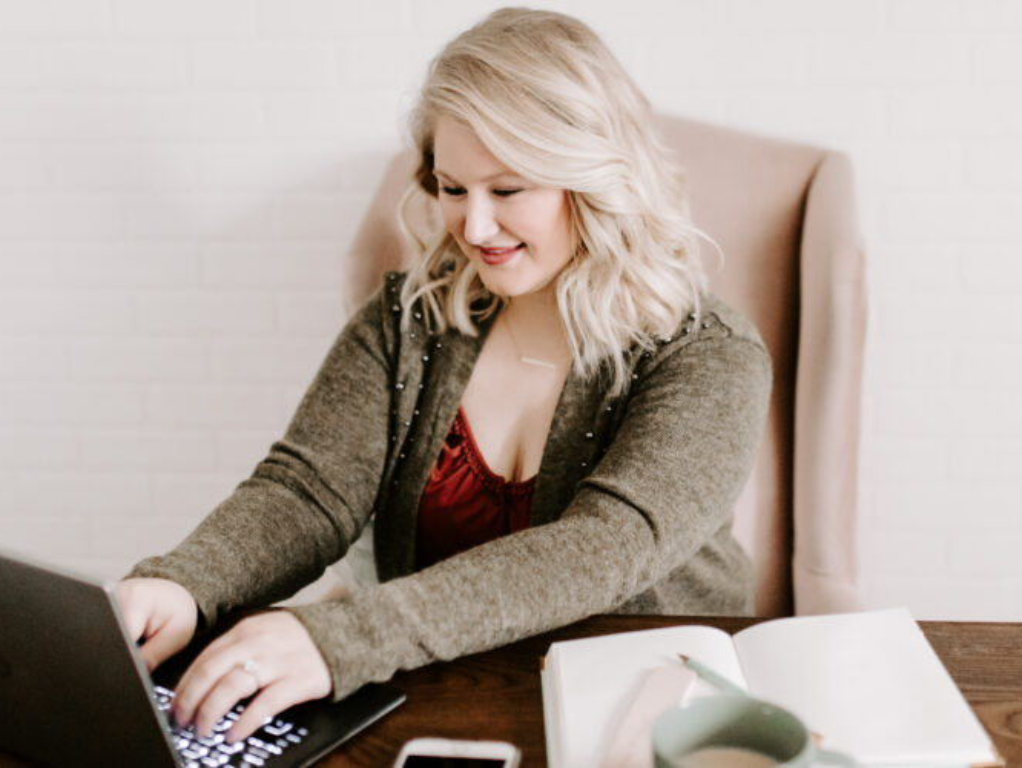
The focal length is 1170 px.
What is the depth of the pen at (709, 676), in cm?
85.1
